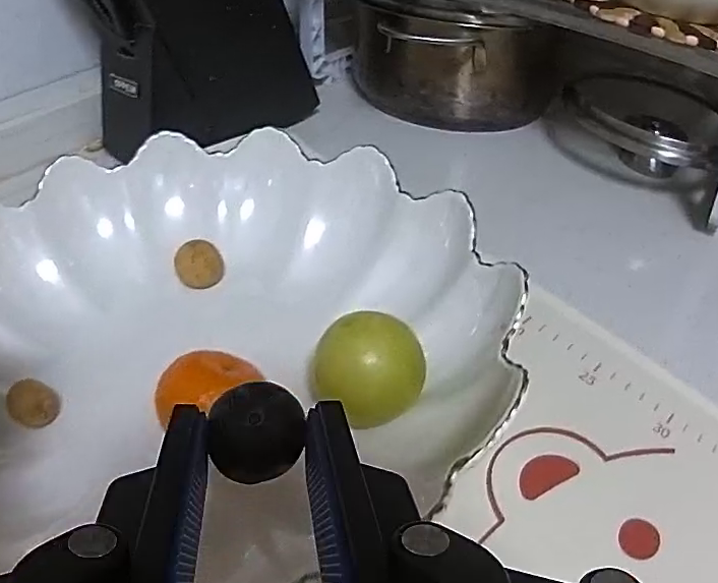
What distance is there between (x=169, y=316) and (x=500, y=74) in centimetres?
33.5

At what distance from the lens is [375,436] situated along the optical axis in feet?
0.87

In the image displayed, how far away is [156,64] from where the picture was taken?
391mm

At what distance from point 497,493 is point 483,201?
239 mm

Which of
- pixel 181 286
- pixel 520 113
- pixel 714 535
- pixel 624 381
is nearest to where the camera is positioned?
pixel 714 535

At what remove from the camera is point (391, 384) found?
0.25 metres

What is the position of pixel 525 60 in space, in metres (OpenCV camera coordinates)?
(0.145, -0.189, 0.489)

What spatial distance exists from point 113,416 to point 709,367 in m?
0.32

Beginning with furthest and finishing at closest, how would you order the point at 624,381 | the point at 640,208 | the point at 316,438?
the point at 640,208
the point at 624,381
the point at 316,438

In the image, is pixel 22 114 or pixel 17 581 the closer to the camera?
pixel 17 581

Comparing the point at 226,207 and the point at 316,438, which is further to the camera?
the point at 226,207

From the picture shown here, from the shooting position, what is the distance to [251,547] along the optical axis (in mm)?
222

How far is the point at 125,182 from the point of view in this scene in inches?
13.37

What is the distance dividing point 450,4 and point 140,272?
0.32 metres

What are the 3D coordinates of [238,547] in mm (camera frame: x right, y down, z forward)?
(-43, 98, 222)

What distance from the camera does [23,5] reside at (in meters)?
0.40

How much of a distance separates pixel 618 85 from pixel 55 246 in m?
0.46

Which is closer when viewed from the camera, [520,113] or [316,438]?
[316,438]

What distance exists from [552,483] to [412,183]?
259 millimetres

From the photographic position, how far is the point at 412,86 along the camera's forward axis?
508mm

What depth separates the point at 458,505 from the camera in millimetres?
253

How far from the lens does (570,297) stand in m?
0.36

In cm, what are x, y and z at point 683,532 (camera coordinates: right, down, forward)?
(14.8, 10.6, 23.8)
